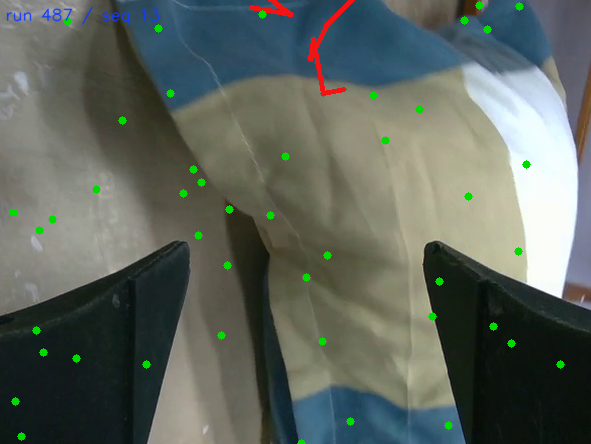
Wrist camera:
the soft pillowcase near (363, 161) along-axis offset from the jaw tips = 3.3 centimetres.
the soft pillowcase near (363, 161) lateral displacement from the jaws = 2.3 centimetres to the right.
